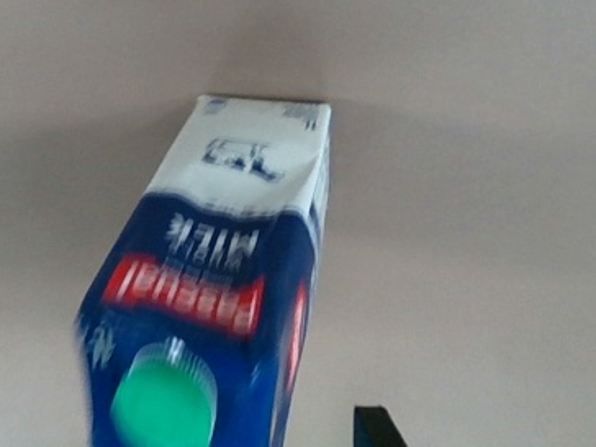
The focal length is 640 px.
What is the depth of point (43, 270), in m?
0.43
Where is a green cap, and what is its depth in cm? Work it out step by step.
Location: (162, 410)
Edges: (118, 388), (214, 409)
Apparent size = √((214 − 118)² + (409 − 388)²) = 98 px
Actual size ≈ 3.1 cm
Distance from the camera = focal length × actual size ÷ apparent size = 640 × 3.1 ÷ 98 = 20.2 cm
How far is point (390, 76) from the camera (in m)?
0.33
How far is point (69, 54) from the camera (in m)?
0.36
